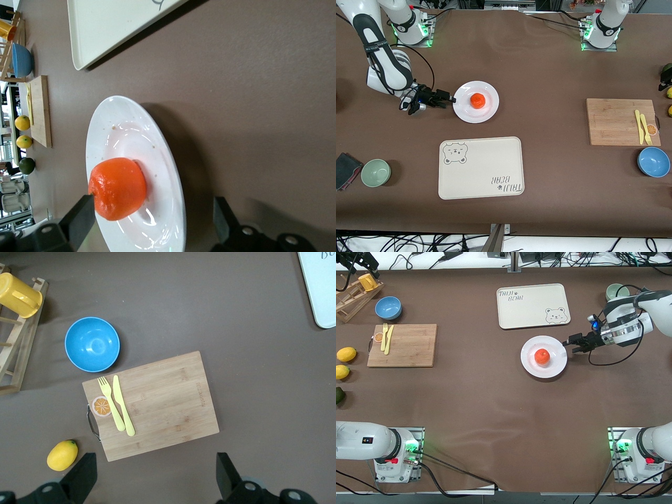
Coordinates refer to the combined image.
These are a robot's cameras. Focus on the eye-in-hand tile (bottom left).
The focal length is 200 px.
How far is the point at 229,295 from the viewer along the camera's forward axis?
0.55 metres

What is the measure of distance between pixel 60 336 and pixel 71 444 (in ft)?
0.97

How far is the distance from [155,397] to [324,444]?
1.697ft

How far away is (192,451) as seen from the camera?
0.59 meters

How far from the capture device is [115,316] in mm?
545

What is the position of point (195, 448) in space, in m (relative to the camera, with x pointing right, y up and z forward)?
(0.073, -0.198, 0.588)

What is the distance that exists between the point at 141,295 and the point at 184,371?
234 mm

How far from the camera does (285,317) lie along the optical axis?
0.56 meters

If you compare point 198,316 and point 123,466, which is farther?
point 123,466

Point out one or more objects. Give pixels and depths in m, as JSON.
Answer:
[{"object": "wooden cutting board", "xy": [158, 404], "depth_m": 0.561}, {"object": "blue bowl", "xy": [93, 345], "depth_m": 0.539}]

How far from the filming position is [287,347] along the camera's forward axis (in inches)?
22.18

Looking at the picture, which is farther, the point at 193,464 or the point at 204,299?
the point at 193,464

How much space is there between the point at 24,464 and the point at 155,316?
1.856 ft

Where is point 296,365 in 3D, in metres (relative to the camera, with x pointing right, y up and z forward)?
(0.359, 0.041, 0.569)

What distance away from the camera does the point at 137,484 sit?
1.955 feet

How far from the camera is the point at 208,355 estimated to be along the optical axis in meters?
0.56

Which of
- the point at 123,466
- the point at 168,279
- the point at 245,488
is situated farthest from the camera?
the point at 123,466

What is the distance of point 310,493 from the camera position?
0.61 metres
